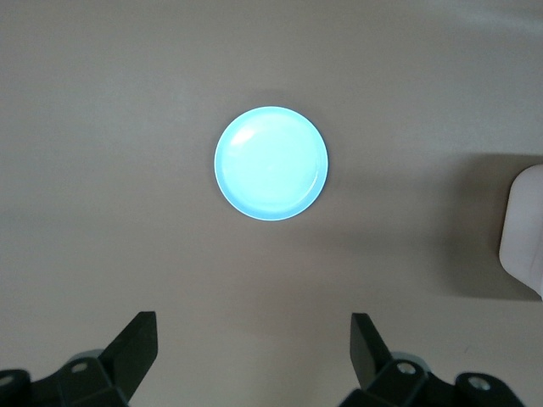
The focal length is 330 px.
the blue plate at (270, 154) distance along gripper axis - 0.396 metres
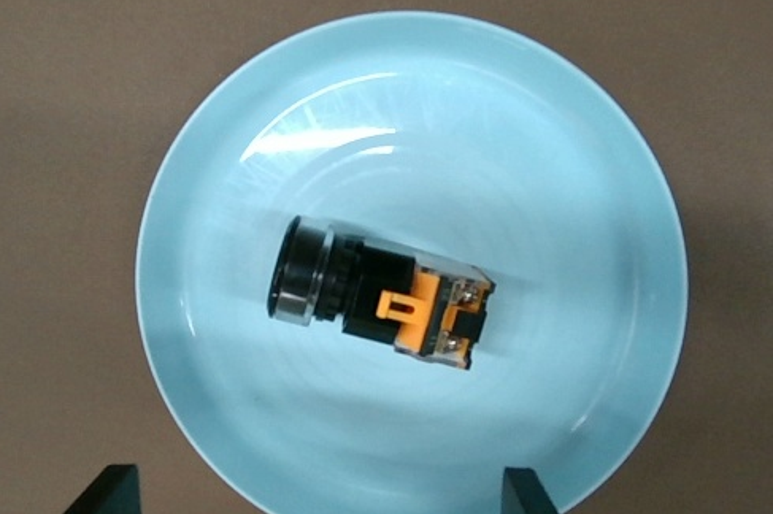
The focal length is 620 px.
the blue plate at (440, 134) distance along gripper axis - 0.056 metres
